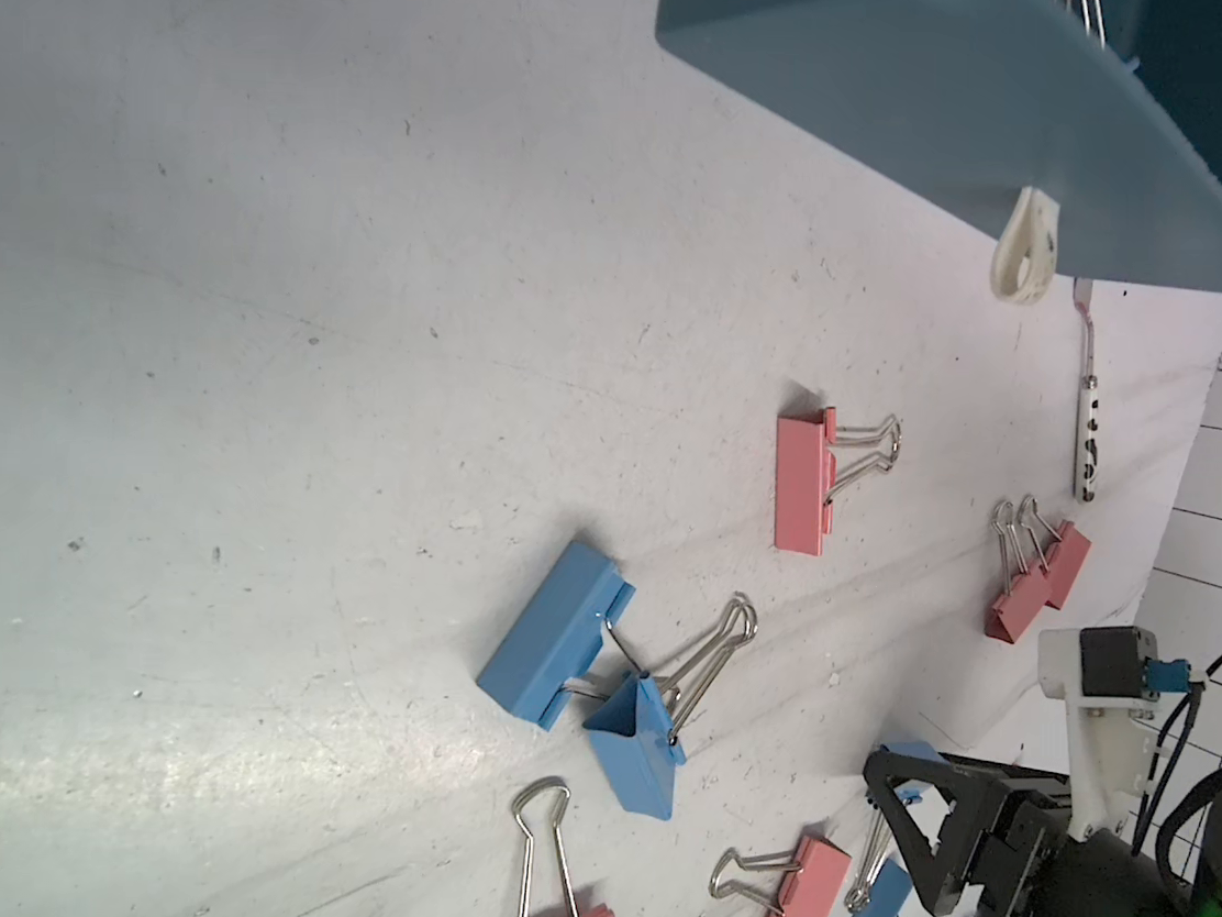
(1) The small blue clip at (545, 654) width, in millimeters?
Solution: 28 mm.
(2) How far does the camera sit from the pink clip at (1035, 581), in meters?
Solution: 0.468 m.
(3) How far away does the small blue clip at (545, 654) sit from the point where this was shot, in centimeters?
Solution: 22.1 cm.
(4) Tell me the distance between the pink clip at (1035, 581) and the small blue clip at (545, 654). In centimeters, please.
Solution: 35.1 cm.
